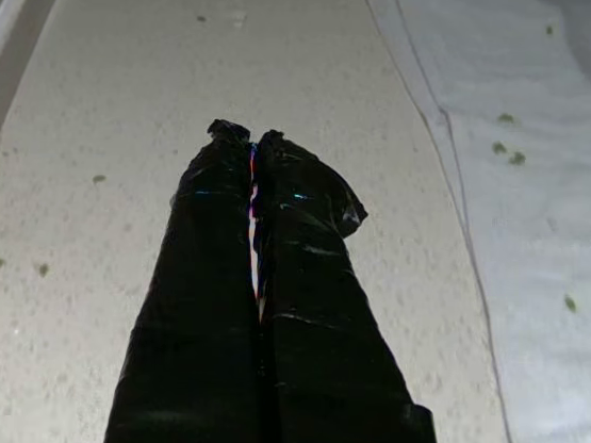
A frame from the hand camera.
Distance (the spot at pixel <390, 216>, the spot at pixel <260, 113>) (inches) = 5
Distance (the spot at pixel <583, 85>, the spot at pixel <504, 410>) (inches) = 11
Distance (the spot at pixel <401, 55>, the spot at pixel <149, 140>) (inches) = 8
